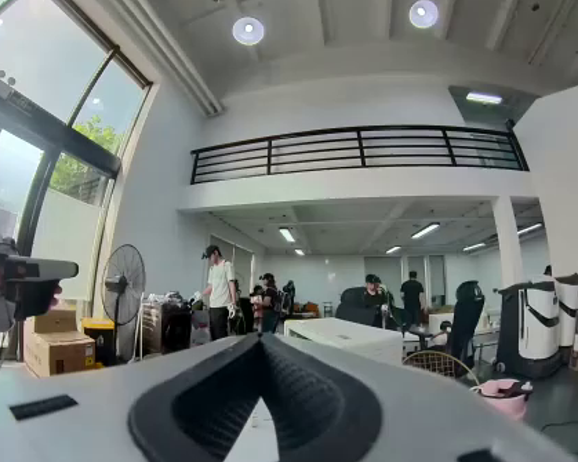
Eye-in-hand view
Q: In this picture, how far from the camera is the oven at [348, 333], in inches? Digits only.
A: 26.7
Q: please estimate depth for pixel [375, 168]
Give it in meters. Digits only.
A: 2.887
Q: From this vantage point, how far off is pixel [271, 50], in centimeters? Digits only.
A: 377.6
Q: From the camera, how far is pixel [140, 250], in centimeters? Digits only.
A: 257.6
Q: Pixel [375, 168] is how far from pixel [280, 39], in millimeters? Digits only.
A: 3560
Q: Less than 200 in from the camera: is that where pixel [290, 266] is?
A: No.
